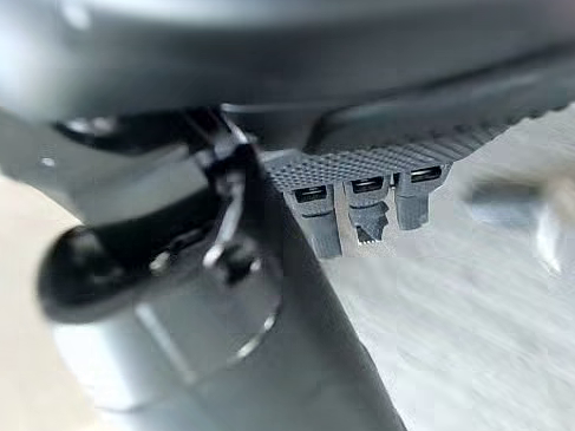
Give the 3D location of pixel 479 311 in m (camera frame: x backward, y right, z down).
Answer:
(-0.583, 0.329, 0.164)

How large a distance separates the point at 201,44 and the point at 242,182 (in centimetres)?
2.3

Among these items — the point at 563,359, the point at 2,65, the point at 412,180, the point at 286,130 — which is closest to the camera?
the point at 2,65

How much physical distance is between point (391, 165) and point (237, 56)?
0.06 metres

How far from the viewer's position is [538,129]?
19.80 inches

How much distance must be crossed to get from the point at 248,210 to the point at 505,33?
0.05 meters

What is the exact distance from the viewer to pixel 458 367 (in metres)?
0.61

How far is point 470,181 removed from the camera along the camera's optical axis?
56.1 cm

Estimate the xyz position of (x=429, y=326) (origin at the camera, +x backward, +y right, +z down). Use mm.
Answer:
(-626, 257, 202)

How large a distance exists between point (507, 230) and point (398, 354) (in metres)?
0.30

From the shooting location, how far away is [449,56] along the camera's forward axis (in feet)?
0.17

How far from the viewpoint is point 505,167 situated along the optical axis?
53.2 centimetres

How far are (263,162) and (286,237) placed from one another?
0.02m

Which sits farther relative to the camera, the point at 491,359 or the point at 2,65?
the point at 491,359

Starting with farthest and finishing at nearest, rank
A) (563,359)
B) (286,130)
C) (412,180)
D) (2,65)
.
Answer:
(563,359)
(412,180)
(286,130)
(2,65)

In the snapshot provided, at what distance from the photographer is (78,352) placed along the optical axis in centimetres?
5.7

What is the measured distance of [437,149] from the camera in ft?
0.29

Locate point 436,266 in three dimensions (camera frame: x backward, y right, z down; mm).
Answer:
(-607, 262, 90)

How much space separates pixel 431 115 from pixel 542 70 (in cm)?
1.9

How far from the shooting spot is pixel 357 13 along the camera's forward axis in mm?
45

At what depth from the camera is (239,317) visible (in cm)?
5.7

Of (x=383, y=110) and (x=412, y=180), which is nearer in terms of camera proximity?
(x=383, y=110)

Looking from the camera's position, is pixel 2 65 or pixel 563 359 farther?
pixel 563 359
